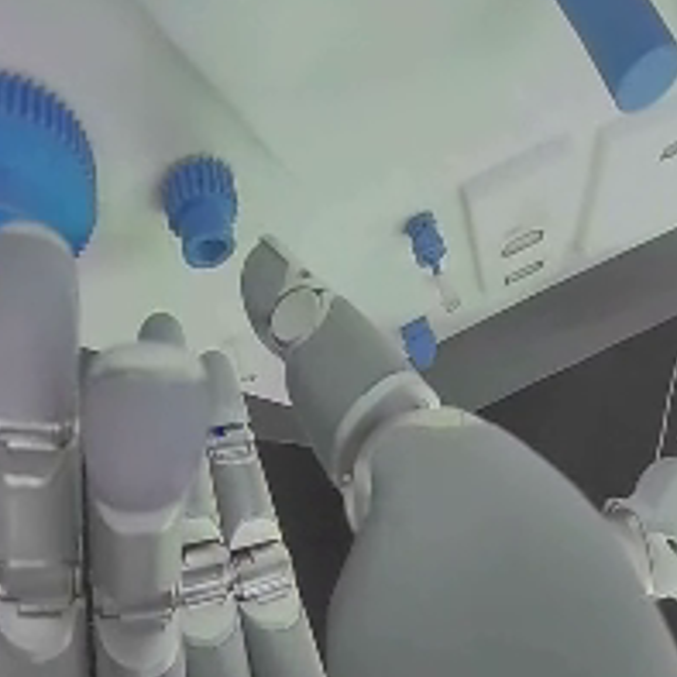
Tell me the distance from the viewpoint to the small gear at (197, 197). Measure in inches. 4.9 inches
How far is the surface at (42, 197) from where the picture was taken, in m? 0.097 meters
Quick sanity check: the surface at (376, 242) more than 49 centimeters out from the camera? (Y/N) N
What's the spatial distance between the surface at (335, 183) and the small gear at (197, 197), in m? 0.051 meters
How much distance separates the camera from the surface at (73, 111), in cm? 10.0 centimeters
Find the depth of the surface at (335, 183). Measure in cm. 15.8 centimeters
